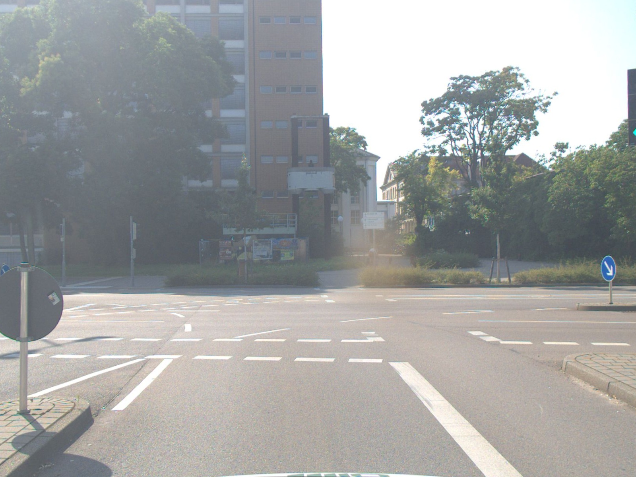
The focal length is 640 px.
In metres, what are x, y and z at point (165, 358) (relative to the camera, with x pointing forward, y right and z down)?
(8.74, -2.09, 1.56)

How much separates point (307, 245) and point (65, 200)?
15586 millimetres

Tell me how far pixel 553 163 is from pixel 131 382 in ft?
115

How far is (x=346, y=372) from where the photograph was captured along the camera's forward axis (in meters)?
7.50

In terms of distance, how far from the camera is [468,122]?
60.3 metres

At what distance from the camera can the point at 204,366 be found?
811 cm

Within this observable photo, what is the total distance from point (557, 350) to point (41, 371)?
6841 mm

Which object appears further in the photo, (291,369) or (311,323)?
(311,323)

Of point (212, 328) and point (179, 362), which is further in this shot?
point (212, 328)

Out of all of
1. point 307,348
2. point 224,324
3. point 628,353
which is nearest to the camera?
point 628,353

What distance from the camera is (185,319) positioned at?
14466mm

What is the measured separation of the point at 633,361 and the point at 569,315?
697 centimetres

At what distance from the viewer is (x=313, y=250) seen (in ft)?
171

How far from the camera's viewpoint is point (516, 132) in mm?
56430

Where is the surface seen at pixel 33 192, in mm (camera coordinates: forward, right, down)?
(38436, -17227, -2640)

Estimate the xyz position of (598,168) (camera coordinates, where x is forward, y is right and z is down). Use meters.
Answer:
(34.38, 14.87, -3.56)

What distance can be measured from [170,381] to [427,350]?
364 centimetres

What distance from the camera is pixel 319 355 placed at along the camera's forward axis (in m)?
8.83

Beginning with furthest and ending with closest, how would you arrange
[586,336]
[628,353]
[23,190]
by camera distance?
1. [23,190]
2. [586,336]
3. [628,353]

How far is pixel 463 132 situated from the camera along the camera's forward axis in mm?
61870

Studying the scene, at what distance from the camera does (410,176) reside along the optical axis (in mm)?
66665

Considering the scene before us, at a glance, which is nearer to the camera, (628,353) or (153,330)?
(628,353)

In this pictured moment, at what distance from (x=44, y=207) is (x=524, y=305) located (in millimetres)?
32898
